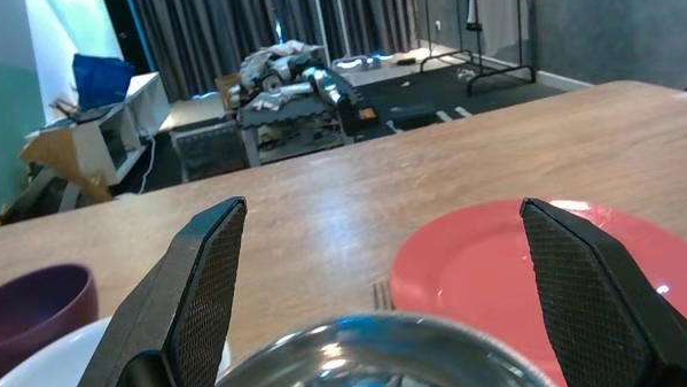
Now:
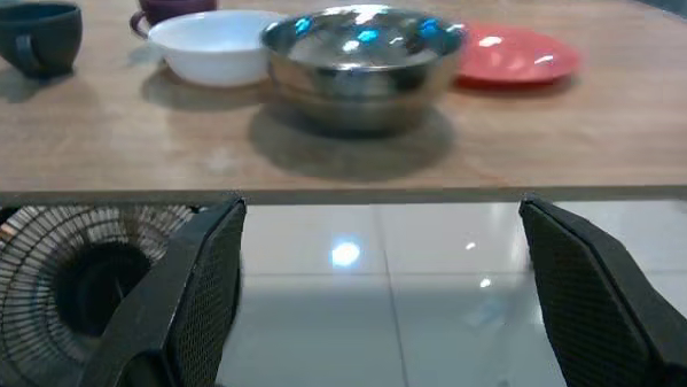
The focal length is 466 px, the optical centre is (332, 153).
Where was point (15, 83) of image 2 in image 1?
out of view
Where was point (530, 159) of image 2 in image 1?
out of view
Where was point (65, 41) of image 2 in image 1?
out of view
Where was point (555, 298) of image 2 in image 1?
on the gripper
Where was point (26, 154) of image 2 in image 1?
out of view
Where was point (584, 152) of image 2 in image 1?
out of view
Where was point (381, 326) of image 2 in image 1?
out of view
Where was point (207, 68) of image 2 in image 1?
out of view
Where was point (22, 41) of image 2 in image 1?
out of view
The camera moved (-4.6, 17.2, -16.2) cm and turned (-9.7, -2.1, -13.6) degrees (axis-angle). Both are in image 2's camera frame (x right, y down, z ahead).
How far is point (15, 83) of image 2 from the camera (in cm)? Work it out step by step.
In image 1: out of view, so can't triangulate
Estimated depth ≈ 45.2 cm
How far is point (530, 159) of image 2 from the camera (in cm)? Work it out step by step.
In image 1: out of view, so can't triangulate
Estimated depth ≈ 35.1 cm
